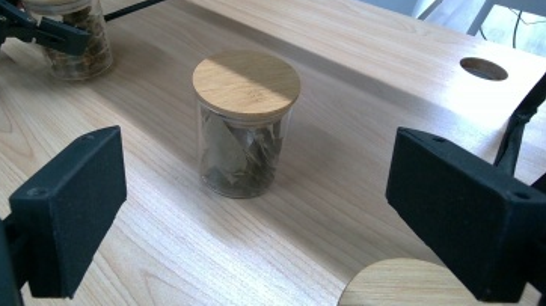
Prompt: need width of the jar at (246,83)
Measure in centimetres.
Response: Roughly 5.7 cm.

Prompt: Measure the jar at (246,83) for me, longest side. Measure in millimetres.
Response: Roughly 103 mm.

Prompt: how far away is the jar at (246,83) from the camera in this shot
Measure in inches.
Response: Roughly 7.9 in.

